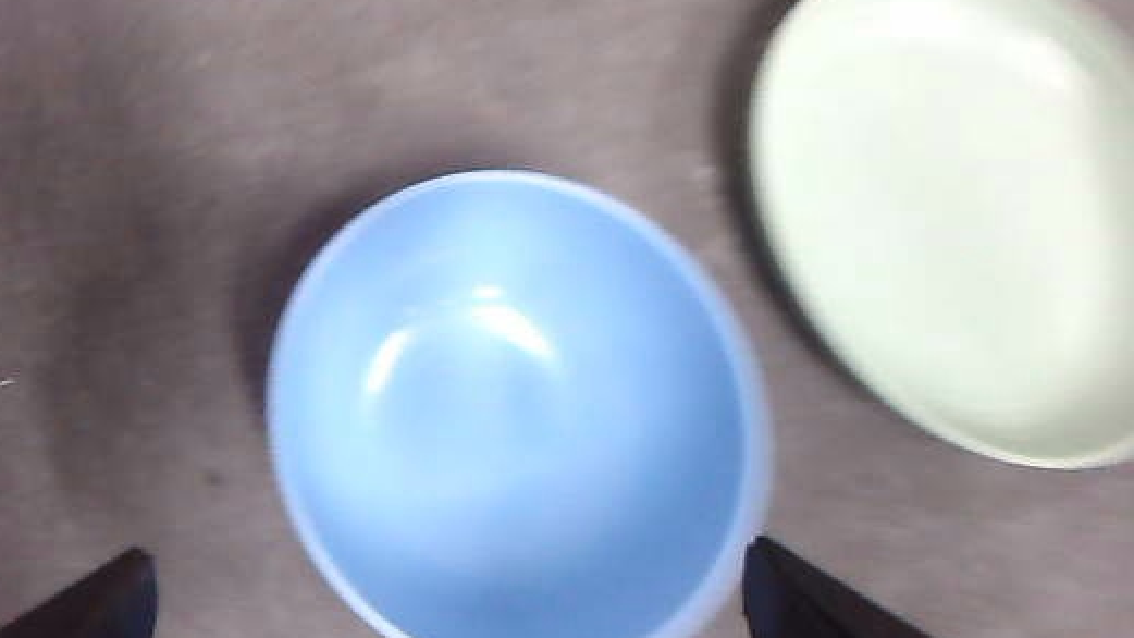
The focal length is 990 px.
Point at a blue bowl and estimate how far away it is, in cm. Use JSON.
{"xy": [516, 408], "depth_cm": 31.2}
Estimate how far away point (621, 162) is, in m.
0.352
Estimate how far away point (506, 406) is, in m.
0.311
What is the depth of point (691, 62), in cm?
37.0
